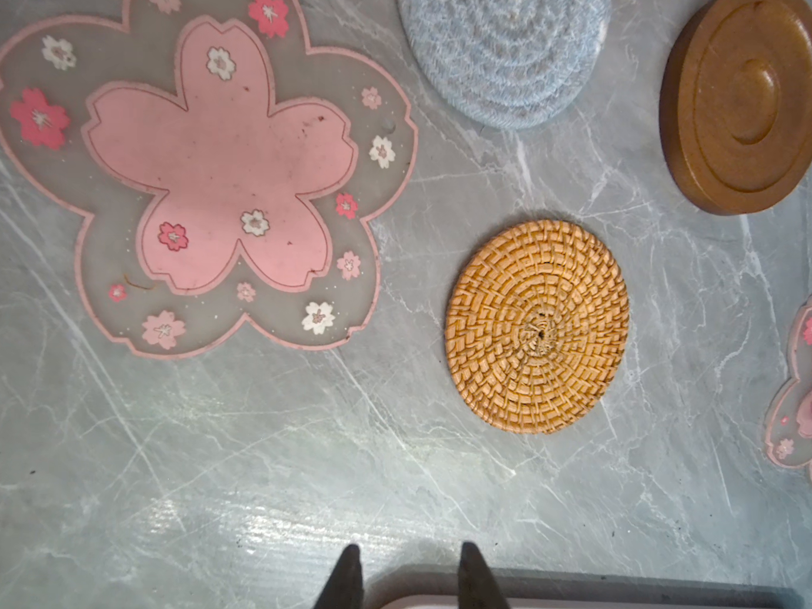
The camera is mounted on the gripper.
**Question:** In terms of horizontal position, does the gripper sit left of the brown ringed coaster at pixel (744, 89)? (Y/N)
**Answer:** Y

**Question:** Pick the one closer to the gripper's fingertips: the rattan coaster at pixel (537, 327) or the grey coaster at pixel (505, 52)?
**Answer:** the rattan coaster

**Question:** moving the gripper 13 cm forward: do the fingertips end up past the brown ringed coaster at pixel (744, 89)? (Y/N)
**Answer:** N

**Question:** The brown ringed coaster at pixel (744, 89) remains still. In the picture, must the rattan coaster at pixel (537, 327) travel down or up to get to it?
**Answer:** up

